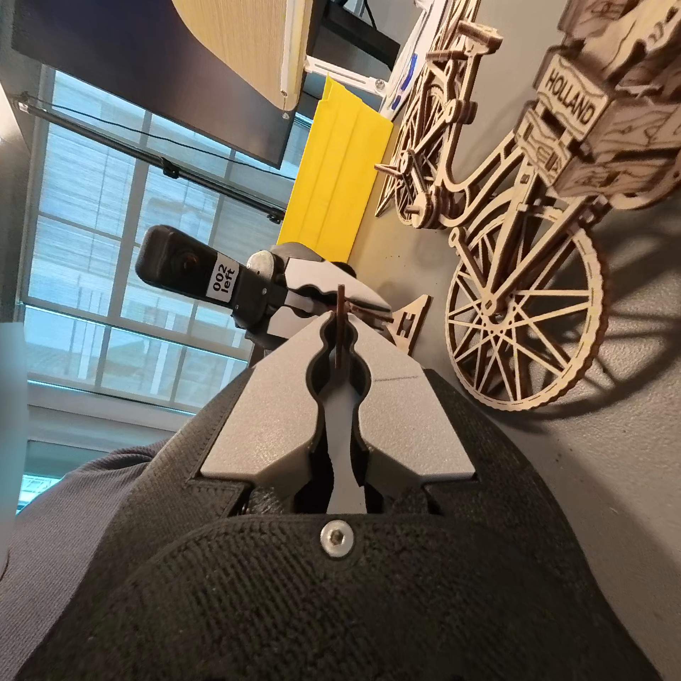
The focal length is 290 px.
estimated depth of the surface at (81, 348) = 2673 millimeters
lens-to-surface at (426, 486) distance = 62 millimeters
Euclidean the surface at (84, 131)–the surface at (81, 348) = 2701 millimeters
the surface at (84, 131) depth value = 729 millimeters
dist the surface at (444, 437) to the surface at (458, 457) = 6 millimeters
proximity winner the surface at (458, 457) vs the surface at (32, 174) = the surface at (458, 457)
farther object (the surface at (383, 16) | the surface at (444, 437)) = the surface at (383, 16)
